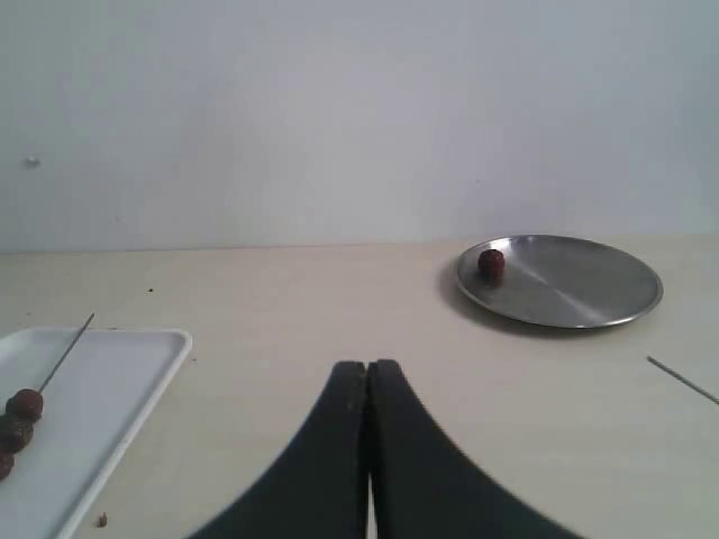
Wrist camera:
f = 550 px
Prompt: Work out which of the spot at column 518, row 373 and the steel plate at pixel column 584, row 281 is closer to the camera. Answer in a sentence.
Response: Of the spot at column 518, row 373 and the steel plate at pixel column 584, row 281, the shallower in depth is the spot at column 518, row 373.

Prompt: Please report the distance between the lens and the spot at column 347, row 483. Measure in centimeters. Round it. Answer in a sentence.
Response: The picture puts the spot at column 347, row 483 at a depth of 7 centimeters.

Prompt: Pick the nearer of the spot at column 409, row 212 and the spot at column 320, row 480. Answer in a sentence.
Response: For the spot at column 409, row 212 versus the spot at column 320, row 480, closer to the camera is the spot at column 320, row 480.

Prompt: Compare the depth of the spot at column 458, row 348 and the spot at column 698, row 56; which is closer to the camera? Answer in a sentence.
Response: Between the spot at column 458, row 348 and the spot at column 698, row 56, the one more in the foreground is the spot at column 458, row 348.

